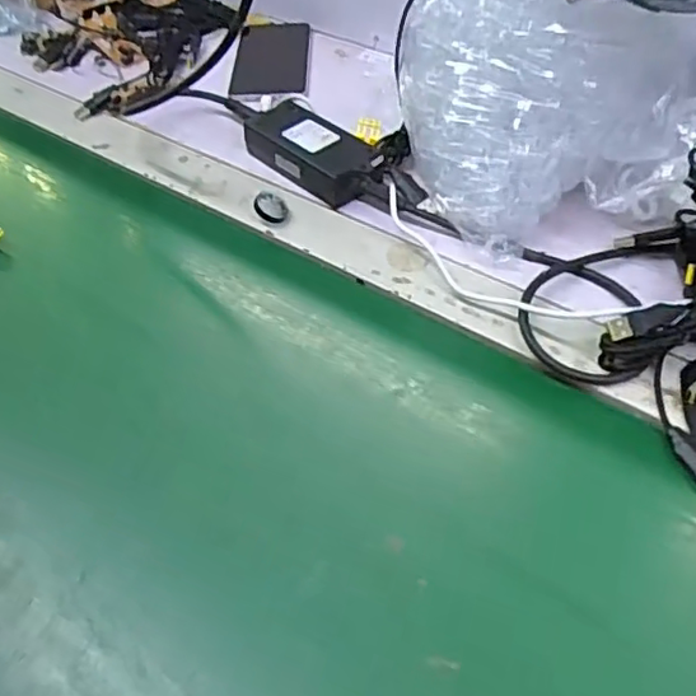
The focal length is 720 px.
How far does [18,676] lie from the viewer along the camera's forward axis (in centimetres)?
32.3

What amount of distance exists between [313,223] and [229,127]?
0.564 ft

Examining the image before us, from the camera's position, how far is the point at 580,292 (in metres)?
0.477

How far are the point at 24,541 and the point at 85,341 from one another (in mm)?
135

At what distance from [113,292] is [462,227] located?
0.802 ft

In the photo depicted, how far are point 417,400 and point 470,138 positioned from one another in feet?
0.613

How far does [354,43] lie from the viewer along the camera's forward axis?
0.730 m

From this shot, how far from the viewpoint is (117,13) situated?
717mm

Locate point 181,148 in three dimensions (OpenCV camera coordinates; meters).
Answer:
(-0.141, -0.169, 0.594)

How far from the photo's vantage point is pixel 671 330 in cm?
42.8

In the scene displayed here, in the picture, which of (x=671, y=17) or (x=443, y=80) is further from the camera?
(x=443, y=80)

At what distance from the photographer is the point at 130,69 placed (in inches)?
26.96

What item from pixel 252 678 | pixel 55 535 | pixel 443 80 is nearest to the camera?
pixel 252 678

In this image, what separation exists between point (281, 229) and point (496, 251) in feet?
0.502

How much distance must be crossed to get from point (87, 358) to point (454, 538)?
0.246m

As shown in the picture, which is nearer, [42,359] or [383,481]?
[383,481]

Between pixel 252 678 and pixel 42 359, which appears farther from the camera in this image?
pixel 42 359

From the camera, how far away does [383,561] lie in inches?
13.75

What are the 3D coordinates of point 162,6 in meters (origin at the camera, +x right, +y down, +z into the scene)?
(-0.205, -0.377, 0.771)

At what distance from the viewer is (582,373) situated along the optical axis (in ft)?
1.424

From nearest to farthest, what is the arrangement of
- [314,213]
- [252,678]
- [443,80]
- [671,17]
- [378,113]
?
[252,678]
[671,17]
[443,80]
[314,213]
[378,113]

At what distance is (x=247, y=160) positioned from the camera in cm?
58.7

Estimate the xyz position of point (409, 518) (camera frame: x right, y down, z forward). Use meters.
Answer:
(0.030, 0.084, 0.365)
